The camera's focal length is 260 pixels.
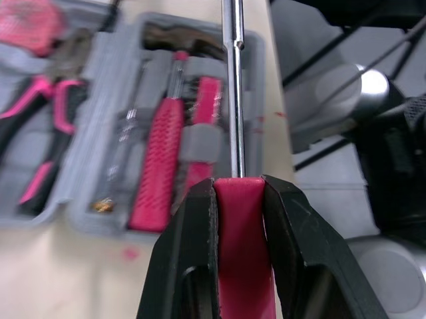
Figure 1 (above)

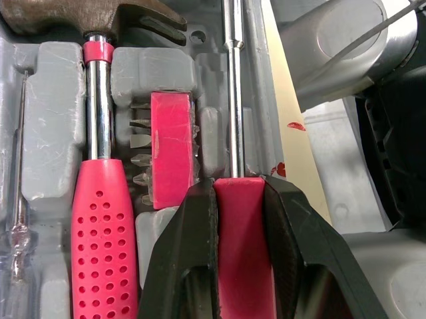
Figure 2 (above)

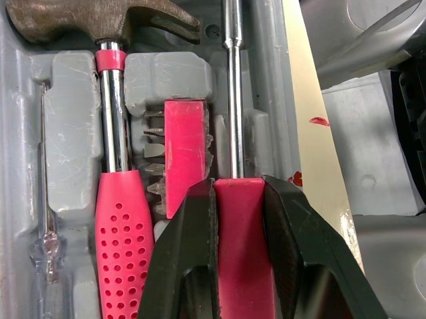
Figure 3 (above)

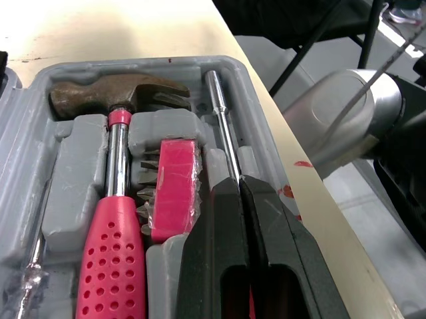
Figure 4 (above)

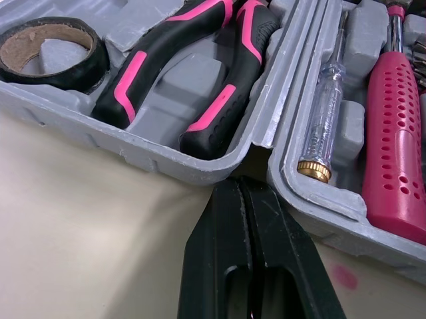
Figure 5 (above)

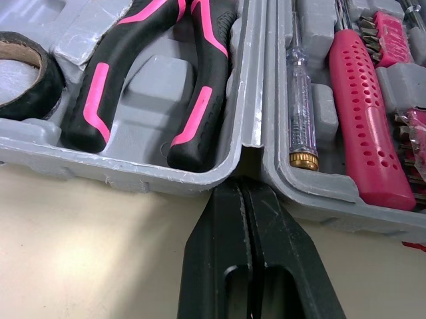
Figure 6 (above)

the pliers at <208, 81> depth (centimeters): 9.5
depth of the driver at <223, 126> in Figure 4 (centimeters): 12.8
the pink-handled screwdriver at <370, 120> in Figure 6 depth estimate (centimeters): 10.0
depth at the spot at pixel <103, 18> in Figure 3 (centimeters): 10.3
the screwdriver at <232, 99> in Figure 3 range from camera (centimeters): 10.5
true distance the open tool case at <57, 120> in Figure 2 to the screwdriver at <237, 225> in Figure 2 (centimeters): 7.8
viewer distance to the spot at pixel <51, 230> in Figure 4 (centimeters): 9.4
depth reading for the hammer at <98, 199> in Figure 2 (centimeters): 9.0
